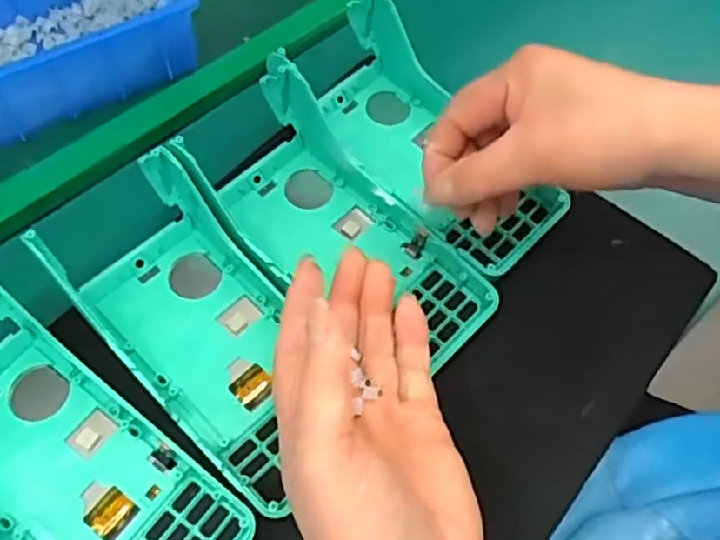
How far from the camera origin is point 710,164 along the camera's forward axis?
0.922 ft

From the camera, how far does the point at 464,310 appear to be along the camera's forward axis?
354 mm

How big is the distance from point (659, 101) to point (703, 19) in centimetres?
40.6

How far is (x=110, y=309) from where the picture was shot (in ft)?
1.11

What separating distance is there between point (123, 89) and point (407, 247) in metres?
0.19

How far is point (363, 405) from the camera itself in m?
0.28

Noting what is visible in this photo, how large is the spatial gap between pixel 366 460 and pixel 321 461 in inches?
0.61

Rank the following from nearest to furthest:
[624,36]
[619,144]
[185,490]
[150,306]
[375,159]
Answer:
1. [619,144]
2. [185,490]
3. [150,306]
4. [375,159]
5. [624,36]

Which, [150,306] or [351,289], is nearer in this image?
[351,289]

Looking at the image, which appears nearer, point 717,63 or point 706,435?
point 706,435

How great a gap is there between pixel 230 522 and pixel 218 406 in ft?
0.17

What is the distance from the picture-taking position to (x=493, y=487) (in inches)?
12.63

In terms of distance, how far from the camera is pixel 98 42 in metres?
0.36

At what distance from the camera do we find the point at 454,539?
0.24 metres

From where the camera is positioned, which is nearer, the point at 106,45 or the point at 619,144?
the point at 619,144

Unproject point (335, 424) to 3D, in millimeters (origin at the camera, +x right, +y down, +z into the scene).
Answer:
(-8, 53, 230)

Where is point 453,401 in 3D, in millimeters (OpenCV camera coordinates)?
(47, 66, 337)

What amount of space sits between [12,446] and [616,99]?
303mm

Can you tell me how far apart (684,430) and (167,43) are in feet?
1.26

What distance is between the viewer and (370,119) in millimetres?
403

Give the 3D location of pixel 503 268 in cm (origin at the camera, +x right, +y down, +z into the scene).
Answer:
(7.5, -0.1, 35.0)

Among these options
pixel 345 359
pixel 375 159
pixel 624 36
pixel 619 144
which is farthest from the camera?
pixel 624 36

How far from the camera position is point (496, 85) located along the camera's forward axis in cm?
29.4
